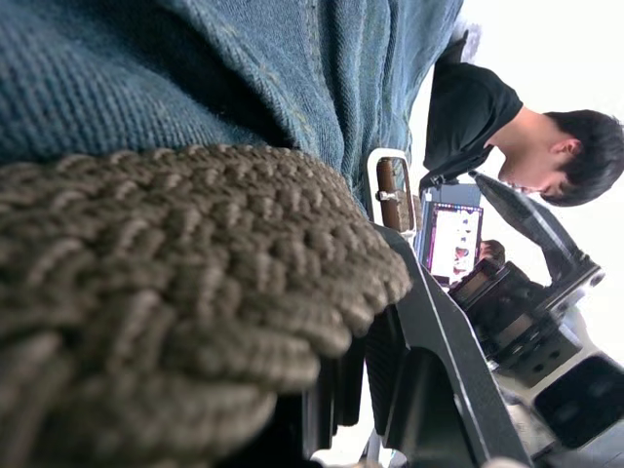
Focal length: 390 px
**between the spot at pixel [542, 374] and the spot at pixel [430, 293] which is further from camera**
spot at pixel [542, 374]

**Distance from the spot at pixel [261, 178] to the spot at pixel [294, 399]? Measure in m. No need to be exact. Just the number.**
0.04

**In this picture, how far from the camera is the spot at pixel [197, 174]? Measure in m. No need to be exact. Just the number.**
0.06

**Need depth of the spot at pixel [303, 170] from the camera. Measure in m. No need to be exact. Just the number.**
0.07

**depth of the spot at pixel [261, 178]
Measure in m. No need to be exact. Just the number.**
0.07

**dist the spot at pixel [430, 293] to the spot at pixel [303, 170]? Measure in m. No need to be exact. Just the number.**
0.03

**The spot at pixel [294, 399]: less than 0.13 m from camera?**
yep

